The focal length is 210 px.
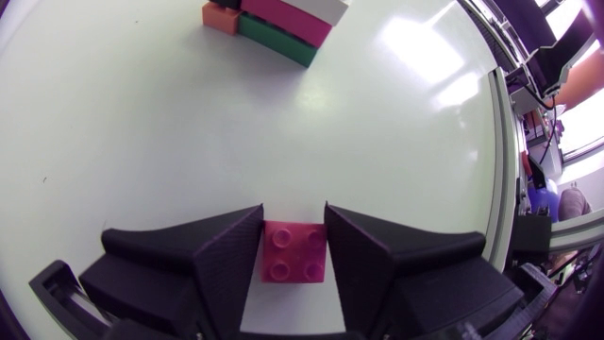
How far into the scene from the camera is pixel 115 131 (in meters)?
0.103

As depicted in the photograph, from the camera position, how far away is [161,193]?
0.104 meters

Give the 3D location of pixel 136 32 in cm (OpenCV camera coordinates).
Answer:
(-13.1, -10.2, 12.3)

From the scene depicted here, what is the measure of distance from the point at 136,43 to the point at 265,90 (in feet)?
0.385

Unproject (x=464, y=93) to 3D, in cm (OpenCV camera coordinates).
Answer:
(23.7, -8.3, 21.5)

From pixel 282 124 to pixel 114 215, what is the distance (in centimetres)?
12.1

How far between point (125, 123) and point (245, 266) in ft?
0.372

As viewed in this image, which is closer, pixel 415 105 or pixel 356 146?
pixel 356 146

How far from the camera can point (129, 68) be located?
115 mm

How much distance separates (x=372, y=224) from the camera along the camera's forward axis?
0.218 feet

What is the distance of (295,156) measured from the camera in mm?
129

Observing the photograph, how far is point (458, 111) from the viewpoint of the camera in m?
0.195

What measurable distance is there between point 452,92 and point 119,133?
330 millimetres

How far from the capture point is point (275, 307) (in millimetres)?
102

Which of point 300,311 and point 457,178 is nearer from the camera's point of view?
point 300,311

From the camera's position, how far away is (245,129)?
0.413 ft

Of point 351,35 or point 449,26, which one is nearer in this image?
point 351,35

